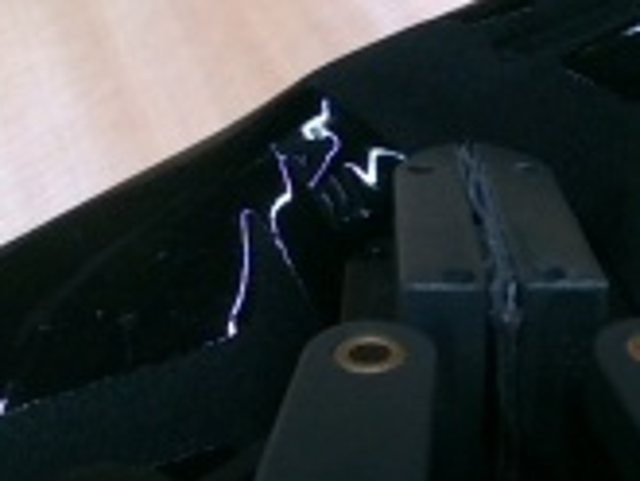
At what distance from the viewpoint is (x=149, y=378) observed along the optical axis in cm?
9.6

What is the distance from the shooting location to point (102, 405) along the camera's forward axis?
0.313 feet

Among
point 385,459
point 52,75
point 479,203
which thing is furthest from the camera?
point 52,75

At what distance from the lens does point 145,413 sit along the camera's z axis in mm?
95

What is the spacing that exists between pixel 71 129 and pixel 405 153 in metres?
0.055

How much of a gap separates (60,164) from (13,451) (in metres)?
0.046

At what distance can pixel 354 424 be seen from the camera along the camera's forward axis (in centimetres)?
6.2

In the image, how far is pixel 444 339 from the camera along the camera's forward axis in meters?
0.076

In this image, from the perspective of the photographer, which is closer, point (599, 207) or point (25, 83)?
point (599, 207)

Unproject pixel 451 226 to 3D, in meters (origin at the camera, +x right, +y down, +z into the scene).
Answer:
(0.013, -0.001, 0.083)

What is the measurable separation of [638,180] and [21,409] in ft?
0.241

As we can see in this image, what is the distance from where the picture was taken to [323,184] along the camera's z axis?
9.9cm

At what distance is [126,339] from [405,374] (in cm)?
4.1

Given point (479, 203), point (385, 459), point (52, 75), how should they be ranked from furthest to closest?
1. point (52, 75)
2. point (479, 203)
3. point (385, 459)

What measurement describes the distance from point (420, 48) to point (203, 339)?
1.77 inches

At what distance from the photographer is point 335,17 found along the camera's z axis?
0.129 metres

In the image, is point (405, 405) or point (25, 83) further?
point (25, 83)

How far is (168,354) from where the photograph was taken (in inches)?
3.78

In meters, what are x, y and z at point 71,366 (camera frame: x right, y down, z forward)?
(-0.027, 0.013, 0.096)

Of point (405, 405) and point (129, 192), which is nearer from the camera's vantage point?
point (405, 405)

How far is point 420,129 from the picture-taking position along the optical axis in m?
0.102

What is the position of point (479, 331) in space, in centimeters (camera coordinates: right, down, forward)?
(1.4, 0.8, 7.5)

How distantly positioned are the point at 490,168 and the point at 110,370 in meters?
0.047
